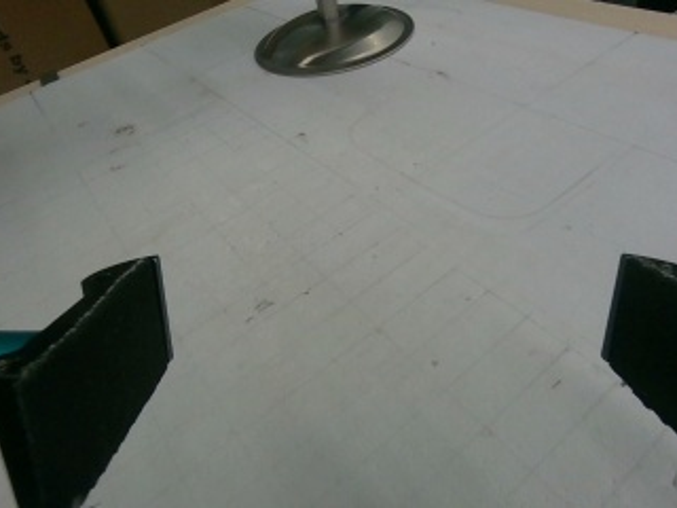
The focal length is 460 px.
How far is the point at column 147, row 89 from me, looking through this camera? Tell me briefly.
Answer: The depth of the point at column 147, row 89 is 41.6 cm.
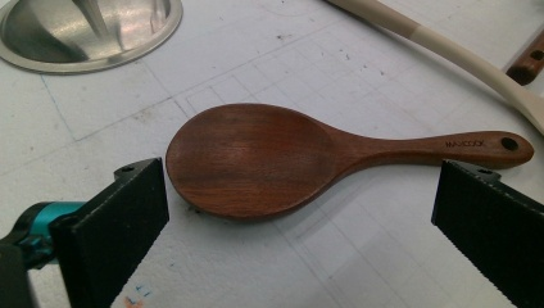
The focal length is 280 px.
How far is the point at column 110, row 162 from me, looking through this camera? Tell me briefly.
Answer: The depth of the point at column 110, row 162 is 16.0 cm.
